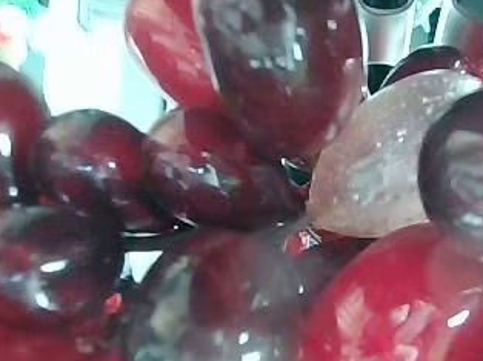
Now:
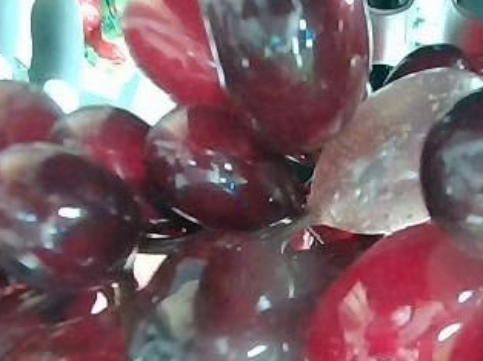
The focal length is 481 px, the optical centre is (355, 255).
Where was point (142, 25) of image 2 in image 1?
moved
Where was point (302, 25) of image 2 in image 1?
moved
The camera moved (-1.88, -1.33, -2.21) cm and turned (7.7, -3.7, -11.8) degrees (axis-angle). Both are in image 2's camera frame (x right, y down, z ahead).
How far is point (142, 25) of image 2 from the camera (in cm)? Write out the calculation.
Match in image 1: it moved, so can't triangulate
Depth ~ 9.6 cm
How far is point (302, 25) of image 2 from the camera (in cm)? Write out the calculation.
Match in image 1: it moved, so can't triangulate
Depth ~ 7.5 cm
